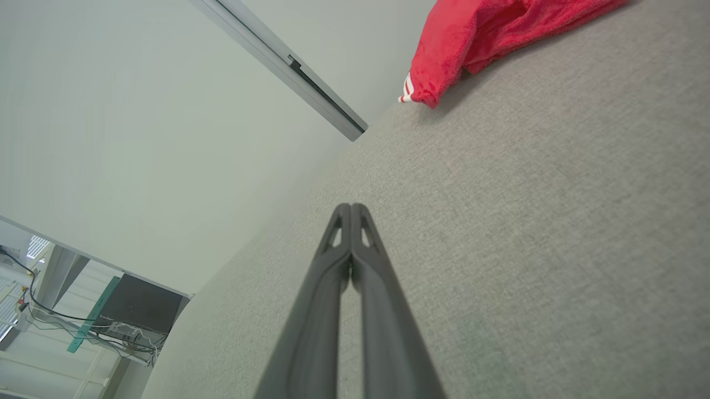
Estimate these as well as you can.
which nearer the point at (594, 185) or the point at (325, 113) ... point at (594, 185)
depth at the point at (470, 117) (m) ... 0.238
camera range to the point at (537, 305) (m) ... 0.130
the point at (175, 347) observed depth (m) ... 0.477
spatial distance the point at (587, 151) to the point at (228, 175) (m) ... 0.806
